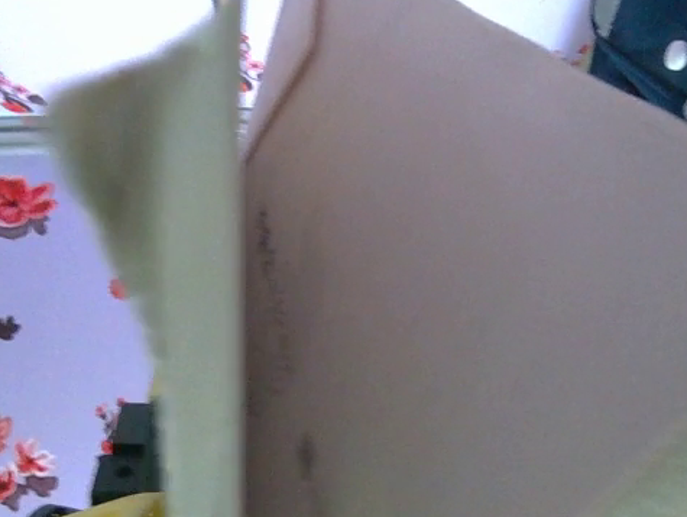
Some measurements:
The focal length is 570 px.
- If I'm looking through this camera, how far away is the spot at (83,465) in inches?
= 26.2
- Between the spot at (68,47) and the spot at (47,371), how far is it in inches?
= 15.0
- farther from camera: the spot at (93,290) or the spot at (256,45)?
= spot at (93,290)
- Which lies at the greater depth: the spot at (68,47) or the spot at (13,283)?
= spot at (13,283)
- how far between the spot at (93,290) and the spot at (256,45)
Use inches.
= 14.5
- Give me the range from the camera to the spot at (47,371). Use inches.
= 27.6
